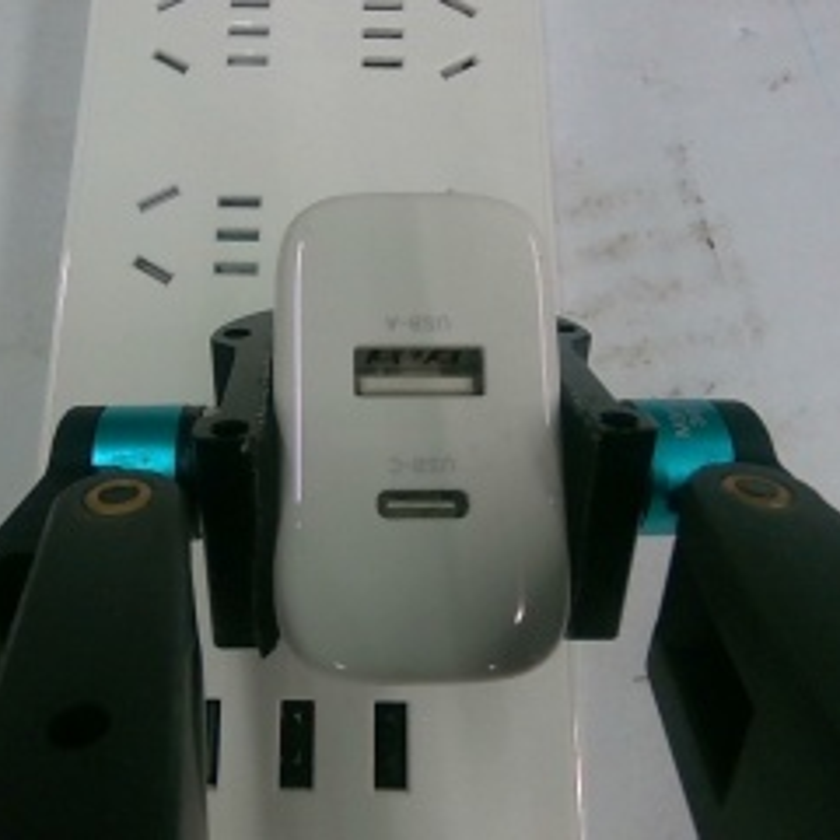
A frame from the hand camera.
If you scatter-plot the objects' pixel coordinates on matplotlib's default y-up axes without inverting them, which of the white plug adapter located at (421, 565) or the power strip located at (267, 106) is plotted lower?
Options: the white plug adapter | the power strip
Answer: the power strip
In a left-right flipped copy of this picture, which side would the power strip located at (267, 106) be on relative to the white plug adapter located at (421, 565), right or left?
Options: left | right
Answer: right
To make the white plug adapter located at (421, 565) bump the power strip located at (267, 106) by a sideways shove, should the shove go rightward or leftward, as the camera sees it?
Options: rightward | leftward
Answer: leftward
